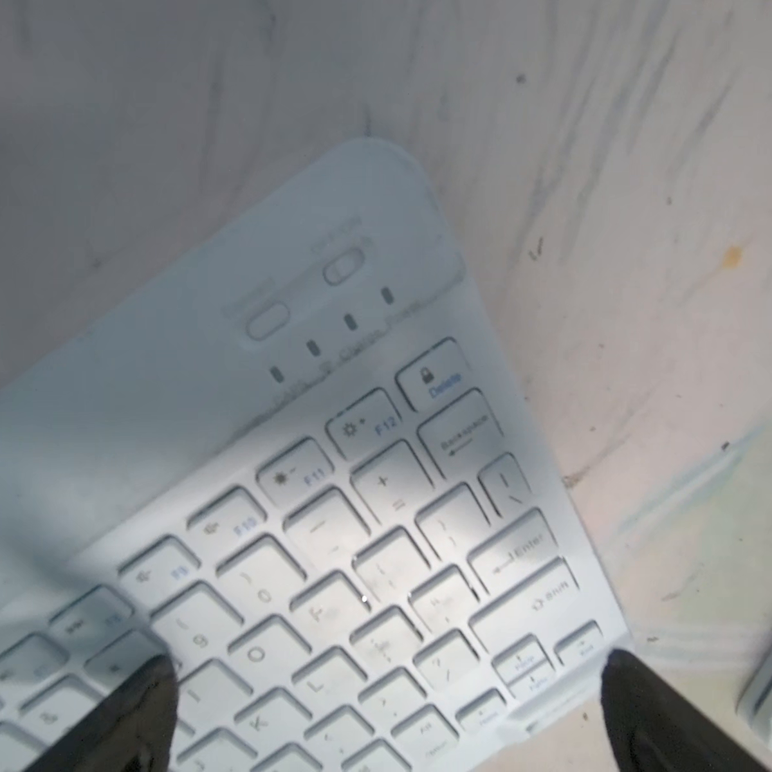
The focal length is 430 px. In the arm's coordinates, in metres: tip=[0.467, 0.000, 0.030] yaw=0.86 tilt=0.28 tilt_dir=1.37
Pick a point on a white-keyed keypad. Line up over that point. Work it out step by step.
White-keyed keypad: pixel (320, 534)
Going straight down, the gripper lands at: (379, 614)
Error right in the image ≈ -0.012 m
Error up in the image ≈ 0.024 m
Image right, in the arm's axes = (cos(yaw), sin(yaw)) = (cos(0.86), sin(0.86)) = (0.652, 0.758)
Image up, in the arm's axes = (-sin(yaw), cos(yaw)) = (-0.758, 0.652)
Move = error right × image right + error up × image up = -0.012 × (0.652, 0.758) + 0.024 × (-0.758, 0.652) = (-0.026, 0.007) m
New position = tip + move = (0.467, 0.000) + (-0.026, 0.007) = (0.441, 0.007) m
Distance to move = √((-0.026)² + 0.007²) = 0.027 m
Lined up before the move (within 0.02 m)? 0.027 ≥ 0.02, so no
